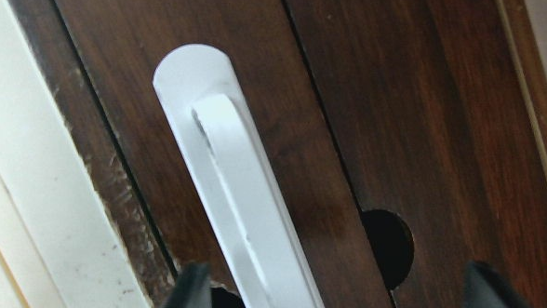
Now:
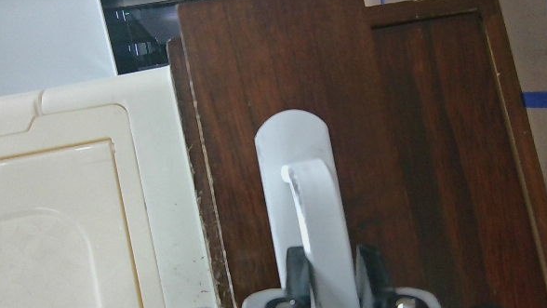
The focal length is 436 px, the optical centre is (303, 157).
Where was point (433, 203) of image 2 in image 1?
[417, 118]
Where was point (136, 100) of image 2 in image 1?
out of view
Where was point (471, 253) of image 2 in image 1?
[467, 174]
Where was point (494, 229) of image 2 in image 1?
[491, 139]
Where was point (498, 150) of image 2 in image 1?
[489, 36]
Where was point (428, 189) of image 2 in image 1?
[409, 101]
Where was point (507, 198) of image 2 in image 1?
[504, 98]
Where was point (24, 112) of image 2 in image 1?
out of view
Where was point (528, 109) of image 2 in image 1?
out of view
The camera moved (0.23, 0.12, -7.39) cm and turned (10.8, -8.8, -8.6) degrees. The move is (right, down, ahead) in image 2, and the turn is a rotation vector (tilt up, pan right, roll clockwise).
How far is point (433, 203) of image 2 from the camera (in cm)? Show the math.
Same point in image 1: (417, 118)
Lens distortion: small
Corrected for the turn = (417, 118) rotated by (-10.8, 8.8, 8.6) degrees = (491, 224)
Parallax in x = 491 - 433 = 58 px
Pixels from centre = 491 - 303 = 188 px
Depth = (focal length × move right - pixels from centre × move ahead) / parallax = (436 × 0.23 - 188 × (-7.39)) / 58 = (100.28 - (-1389.32)) / 58 = 1489.6 / 58 = 25.7 cm
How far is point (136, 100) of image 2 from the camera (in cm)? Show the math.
Same point in image 1: out of view, so can't triangulate
Depth ≈ 24.9 cm
